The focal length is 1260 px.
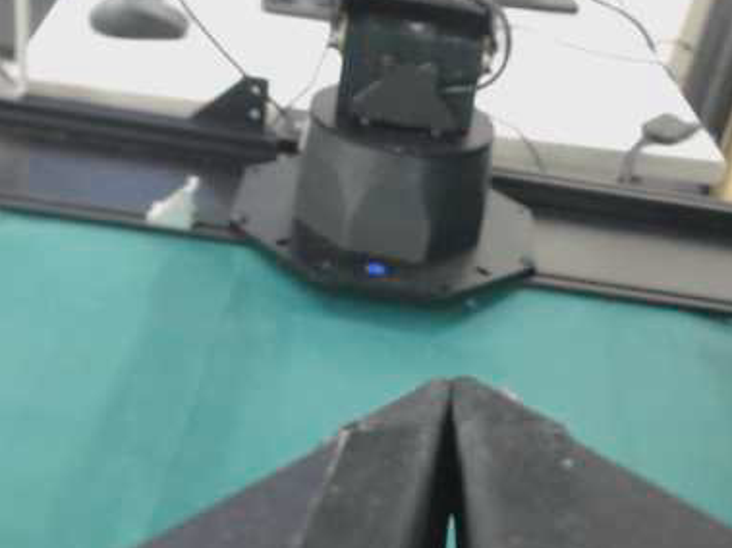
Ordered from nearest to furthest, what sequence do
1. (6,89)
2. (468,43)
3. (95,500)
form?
(95,500)
(468,43)
(6,89)

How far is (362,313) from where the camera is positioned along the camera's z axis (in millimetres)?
757

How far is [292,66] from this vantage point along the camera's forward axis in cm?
116.4

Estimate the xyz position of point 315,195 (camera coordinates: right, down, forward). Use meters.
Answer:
(-0.031, -0.049, 0.799)

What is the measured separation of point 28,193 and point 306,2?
0.565 metres

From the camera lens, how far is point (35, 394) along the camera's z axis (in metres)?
0.640

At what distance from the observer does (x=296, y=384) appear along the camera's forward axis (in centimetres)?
67.7

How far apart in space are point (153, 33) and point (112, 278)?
48.0 cm

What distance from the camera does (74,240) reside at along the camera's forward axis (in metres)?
0.790

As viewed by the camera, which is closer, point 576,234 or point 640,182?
point 576,234

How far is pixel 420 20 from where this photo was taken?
723 millimetres

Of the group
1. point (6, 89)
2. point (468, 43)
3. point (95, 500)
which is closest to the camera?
point (95, 500)

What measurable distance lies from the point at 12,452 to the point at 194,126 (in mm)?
389

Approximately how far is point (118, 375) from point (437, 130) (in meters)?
0.247

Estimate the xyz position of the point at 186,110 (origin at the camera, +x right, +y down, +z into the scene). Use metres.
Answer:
(-0.146, -0.133, 1.054)

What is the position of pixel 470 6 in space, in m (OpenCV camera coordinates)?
(0.059, -0.150, 0.717)

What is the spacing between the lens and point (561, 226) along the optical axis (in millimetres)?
904

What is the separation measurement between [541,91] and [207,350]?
0.622 meters

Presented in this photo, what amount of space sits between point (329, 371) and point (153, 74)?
0.482 metres

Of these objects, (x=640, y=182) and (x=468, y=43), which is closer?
(x=468, y=43)

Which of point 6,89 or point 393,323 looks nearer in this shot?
point 393,323

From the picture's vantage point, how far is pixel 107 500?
1.877ft

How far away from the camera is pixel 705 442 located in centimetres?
68.2
